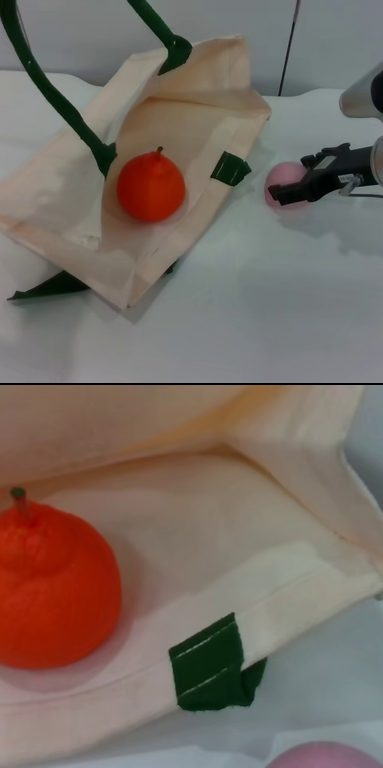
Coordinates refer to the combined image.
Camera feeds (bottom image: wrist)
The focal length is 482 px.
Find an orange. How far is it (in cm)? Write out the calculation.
Position in the image: (37, 591)
Endpoints: (43, 505), (43, 668)
Apparent size = 668 − 505 = 163 px
Physical size ≈ 8.6 cm
Depth = focal length × physical size ÷ apparent size = 482 × 8.6 ÷ 163 = 25.4 cm
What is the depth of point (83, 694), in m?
0.260
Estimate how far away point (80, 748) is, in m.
0.245
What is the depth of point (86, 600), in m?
0.253
